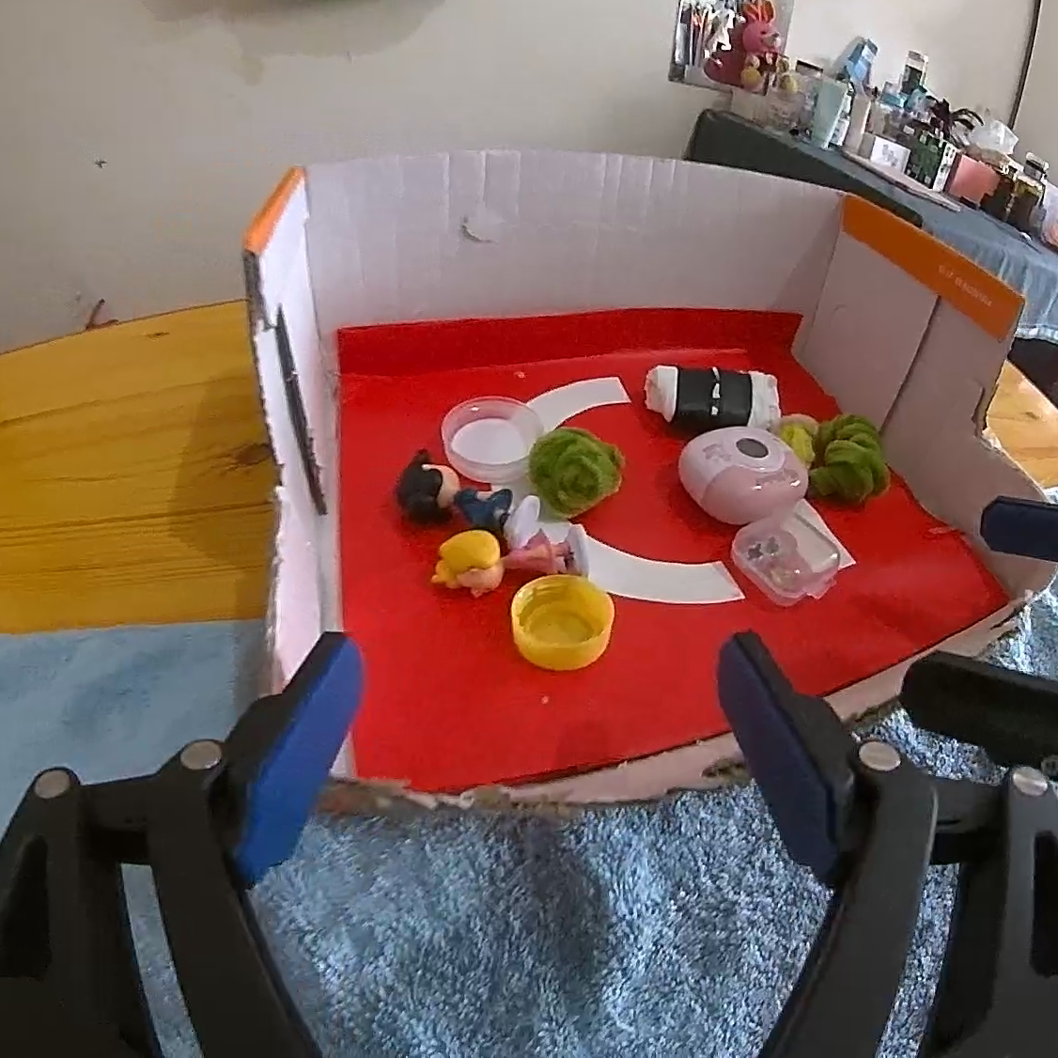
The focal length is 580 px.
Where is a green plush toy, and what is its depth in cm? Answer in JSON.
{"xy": [571, 466], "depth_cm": 20.8}
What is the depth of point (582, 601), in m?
0.182
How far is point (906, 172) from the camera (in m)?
1.008
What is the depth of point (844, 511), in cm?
23.2
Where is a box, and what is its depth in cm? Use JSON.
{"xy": [905, 334], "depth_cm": 24.3}
